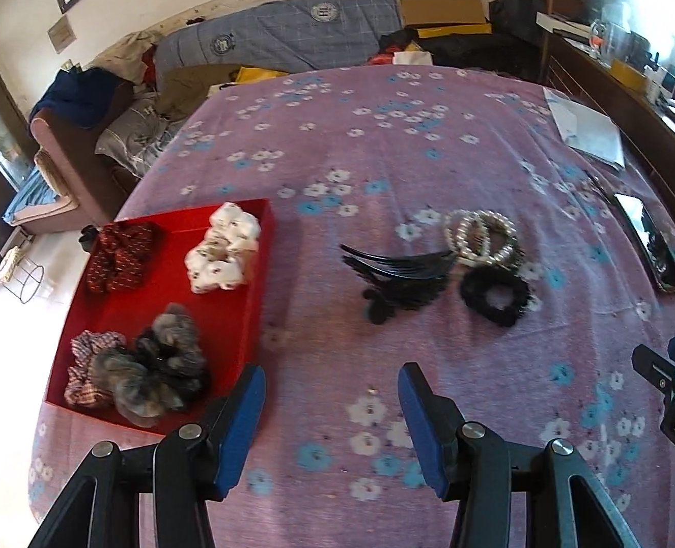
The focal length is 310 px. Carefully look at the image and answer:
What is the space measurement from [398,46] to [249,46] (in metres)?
0.775

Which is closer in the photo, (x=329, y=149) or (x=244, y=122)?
(x=329, y=149)

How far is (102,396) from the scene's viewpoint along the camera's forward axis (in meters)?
0.203

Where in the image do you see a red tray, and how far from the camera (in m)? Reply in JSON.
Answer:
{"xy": [261, 275], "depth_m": 0.275}

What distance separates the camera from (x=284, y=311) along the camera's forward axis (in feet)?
0.881

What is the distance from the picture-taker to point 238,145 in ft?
1.443

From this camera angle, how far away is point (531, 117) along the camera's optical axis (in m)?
0.419

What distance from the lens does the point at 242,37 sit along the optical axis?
48.61 inches

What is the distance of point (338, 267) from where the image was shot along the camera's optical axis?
28.8 centimetres

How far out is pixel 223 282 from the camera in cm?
25.5

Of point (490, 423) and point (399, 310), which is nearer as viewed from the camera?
point (490, 423)

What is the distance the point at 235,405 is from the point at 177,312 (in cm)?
17.9

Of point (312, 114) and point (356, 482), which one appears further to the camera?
point (312, 114)

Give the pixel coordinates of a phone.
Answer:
(648, 239)

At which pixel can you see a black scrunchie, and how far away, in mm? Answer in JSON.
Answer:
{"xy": [496, 295], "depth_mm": 253}

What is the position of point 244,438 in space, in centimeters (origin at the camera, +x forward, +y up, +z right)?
(8.7, -5.3, -3.0)

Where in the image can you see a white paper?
[585,130]

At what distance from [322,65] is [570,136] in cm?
129.2

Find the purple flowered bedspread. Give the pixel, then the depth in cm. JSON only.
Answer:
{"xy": [386, 143], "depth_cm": 39.4}

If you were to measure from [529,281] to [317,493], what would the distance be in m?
0.258

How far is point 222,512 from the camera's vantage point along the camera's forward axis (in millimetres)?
174

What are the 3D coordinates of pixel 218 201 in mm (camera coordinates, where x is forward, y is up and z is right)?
(368, 93, -150)
